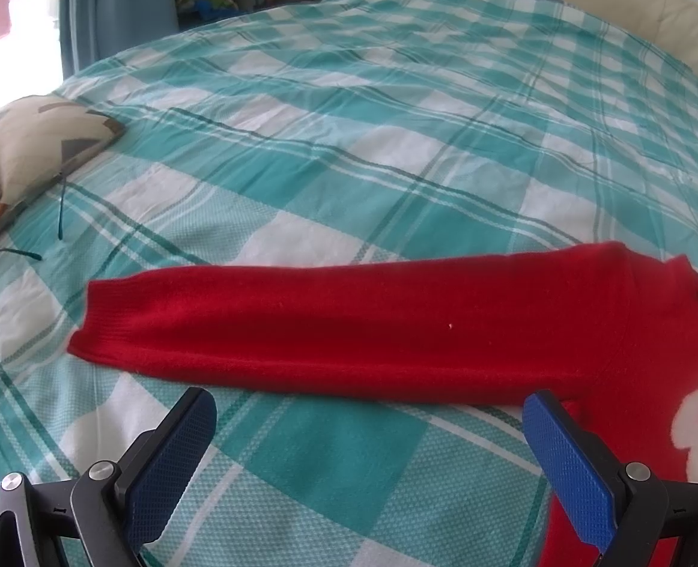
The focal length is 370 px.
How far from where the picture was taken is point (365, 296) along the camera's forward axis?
23.4cm

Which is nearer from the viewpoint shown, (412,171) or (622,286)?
(622,286)

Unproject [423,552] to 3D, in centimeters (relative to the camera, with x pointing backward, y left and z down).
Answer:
(-13.8, -3.3, 12.6)

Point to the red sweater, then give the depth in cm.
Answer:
(641,355), 20.2 cm

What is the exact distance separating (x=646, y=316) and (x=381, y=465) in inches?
9.25

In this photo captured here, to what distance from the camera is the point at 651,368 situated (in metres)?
0.195

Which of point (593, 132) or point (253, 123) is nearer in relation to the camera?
point (253, 123)

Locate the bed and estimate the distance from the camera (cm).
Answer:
[311, 175], 31.9 cm

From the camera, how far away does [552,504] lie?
154 millimetres

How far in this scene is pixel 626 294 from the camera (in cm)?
23.5

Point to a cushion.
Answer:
(12,151)

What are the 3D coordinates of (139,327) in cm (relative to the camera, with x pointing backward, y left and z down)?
(-21.8, 14.0, 2.9)

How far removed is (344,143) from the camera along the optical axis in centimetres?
35.5

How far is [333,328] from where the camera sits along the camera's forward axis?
0.218m

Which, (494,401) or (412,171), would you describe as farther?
(412,171)

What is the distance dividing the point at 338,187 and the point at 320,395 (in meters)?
0.181

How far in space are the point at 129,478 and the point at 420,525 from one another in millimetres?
137

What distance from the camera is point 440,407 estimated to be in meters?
0.193

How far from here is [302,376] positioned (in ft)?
0.643

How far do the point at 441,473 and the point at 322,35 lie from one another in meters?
0.865
